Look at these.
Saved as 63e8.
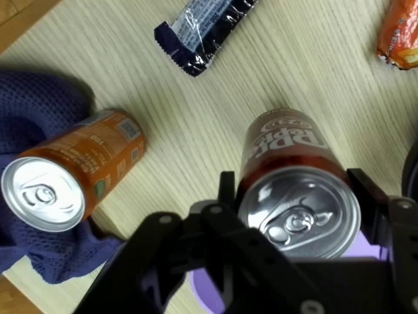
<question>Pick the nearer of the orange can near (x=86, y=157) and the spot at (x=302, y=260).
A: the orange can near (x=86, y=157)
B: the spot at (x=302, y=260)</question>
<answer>B</answer>
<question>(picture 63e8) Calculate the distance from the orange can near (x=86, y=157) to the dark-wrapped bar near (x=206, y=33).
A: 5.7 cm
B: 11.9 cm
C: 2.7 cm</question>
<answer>B</answer>
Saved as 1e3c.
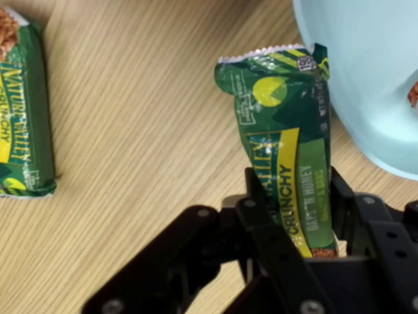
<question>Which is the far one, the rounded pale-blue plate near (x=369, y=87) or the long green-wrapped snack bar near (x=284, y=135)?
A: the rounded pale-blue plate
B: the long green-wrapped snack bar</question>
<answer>A</answer>
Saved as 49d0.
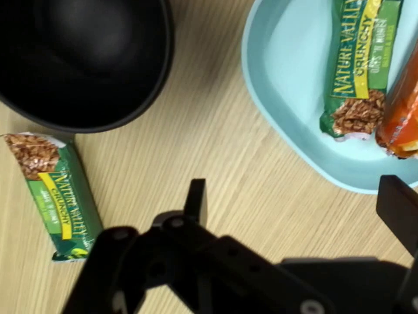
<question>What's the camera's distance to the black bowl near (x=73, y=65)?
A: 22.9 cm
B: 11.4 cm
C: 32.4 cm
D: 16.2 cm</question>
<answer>A</answer>
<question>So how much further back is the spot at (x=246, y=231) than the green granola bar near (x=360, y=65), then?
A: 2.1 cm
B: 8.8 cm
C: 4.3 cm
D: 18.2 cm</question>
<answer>B</answer>
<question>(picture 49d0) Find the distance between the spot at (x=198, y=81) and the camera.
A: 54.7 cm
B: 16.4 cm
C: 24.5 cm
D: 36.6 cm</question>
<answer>C</answer>
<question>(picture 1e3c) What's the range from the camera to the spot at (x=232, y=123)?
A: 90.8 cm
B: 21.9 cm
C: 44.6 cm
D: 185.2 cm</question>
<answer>B</answer>
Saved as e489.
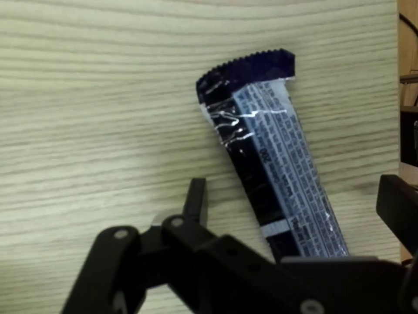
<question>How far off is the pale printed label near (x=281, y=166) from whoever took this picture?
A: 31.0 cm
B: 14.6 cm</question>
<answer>B</answer>
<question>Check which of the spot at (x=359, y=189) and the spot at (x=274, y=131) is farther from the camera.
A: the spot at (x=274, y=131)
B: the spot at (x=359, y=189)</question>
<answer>B</answer>
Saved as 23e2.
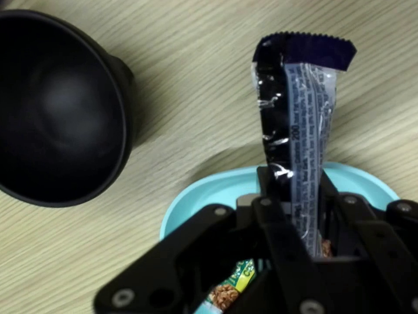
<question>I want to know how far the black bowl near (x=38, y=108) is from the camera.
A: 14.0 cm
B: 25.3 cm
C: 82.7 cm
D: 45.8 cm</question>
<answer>B</answer>
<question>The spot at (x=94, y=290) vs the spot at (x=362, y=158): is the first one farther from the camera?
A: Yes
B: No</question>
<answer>A</answer>
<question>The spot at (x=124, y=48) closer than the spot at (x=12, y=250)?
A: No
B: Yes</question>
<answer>B</answer>
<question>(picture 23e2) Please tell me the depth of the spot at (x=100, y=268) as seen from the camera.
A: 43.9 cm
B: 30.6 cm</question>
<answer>B</answer>
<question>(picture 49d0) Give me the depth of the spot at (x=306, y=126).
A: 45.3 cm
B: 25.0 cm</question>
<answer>B</answer>
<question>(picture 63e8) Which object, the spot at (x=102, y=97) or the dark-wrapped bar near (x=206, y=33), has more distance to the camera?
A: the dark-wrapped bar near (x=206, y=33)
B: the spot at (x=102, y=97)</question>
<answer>B</answer>
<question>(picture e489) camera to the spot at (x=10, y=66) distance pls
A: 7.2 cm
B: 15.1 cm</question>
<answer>B</answer>
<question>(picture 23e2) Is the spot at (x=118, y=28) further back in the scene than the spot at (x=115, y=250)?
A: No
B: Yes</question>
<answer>A</answer>
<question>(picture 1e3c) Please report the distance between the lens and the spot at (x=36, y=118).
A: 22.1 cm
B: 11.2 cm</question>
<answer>A</answer>
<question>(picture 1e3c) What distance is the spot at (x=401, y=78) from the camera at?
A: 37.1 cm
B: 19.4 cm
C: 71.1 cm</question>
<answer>B</answer>
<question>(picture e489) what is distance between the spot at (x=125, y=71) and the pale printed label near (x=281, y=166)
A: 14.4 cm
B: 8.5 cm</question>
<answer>B</answer>
